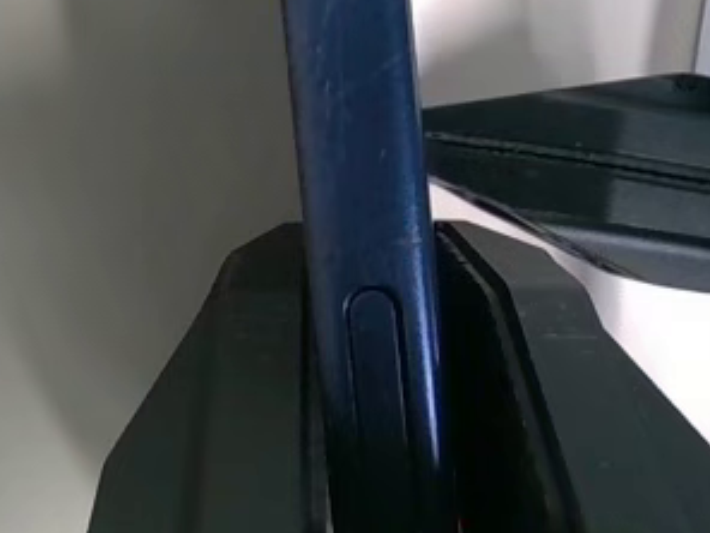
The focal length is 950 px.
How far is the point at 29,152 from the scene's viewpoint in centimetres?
9.7

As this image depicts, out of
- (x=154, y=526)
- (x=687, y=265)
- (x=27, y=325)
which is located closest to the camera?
(x=154, y=526)

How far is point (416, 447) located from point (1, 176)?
0.168 ft

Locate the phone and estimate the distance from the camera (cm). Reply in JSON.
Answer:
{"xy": [339, 193], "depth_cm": 7.1}

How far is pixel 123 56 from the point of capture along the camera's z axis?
104mm

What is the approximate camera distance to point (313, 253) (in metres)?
0.07

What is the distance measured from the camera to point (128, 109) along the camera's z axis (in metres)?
0.10

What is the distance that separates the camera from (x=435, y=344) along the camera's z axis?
72 millimetres

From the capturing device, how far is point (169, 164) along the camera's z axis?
11.0cm

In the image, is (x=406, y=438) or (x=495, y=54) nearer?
(x=406, y=438)

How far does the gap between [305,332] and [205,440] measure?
1.4 centimetres

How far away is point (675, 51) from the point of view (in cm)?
22.7

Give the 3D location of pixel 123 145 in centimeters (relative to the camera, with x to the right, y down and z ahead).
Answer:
(-2.6, -1.4, 10.5)

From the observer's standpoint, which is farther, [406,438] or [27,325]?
[27,325]

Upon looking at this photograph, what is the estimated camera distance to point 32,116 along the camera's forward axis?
9.6cm

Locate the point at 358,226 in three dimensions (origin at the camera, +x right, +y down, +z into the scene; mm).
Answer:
(0, -3, 71)

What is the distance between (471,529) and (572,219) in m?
0.06
